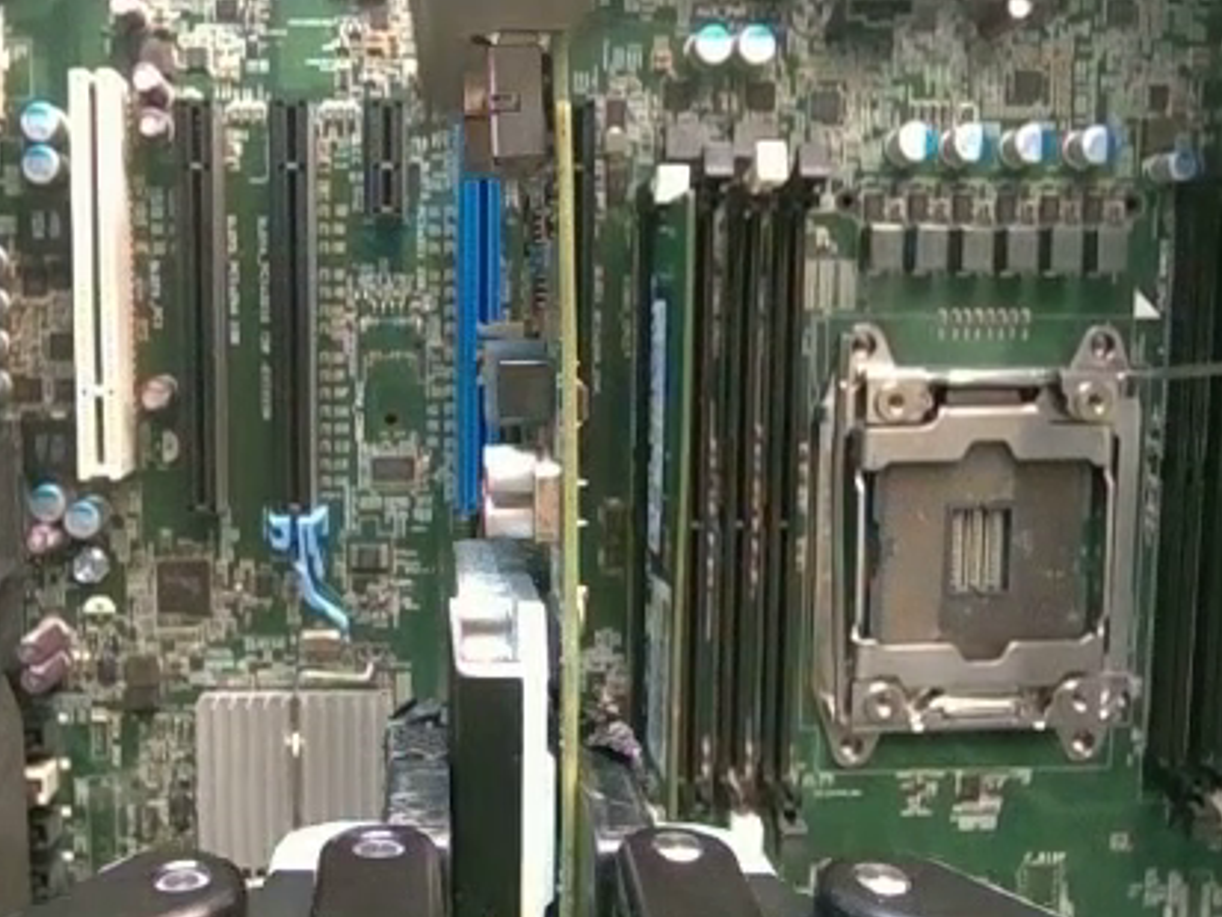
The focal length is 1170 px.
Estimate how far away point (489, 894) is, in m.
0.123
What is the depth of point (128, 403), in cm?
25.4
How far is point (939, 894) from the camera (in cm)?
9.6
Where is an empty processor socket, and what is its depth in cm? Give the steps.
Location: (977, 530)
Edge pixels: (974, 727), (979, 369)
Size in the image = √((979 − 974)² + (727 − 369)²) = 358 px
Physical size ≈ 8.3 cm
Distance from the camera = focal length × physical size / size in the image = 1170 × 8.3 / 358 = 27.1 cm
